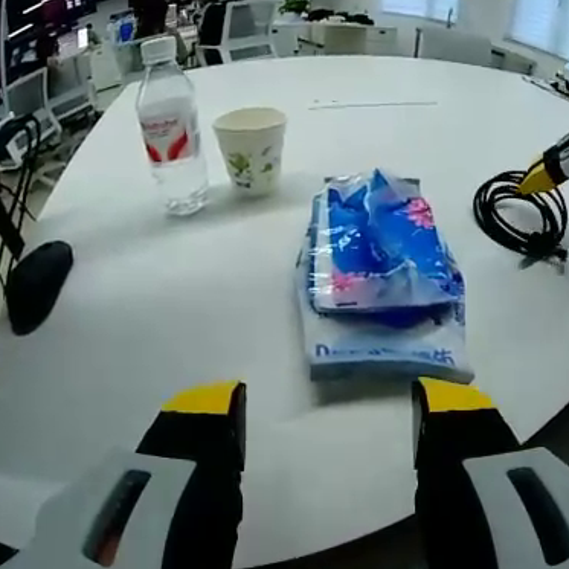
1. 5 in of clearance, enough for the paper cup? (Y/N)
Y
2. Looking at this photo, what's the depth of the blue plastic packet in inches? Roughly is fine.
Its depth is about 9 in.
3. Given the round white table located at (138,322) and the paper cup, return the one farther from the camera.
The paper cup, it's more distant.
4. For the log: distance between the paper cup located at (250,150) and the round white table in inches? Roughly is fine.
Just about 7 in.
